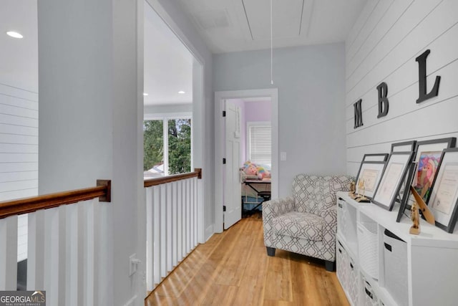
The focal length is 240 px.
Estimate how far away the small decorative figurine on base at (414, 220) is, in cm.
98.0
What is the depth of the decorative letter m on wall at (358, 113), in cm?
258.2
